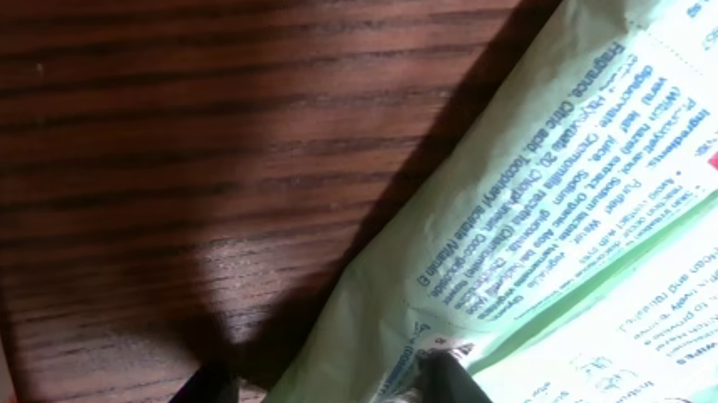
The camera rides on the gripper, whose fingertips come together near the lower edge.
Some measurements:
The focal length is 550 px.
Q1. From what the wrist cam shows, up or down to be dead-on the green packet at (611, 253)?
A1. up

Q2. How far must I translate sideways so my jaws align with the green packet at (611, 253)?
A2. right: 4.5 cm

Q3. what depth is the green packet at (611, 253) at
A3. 8.1 cm

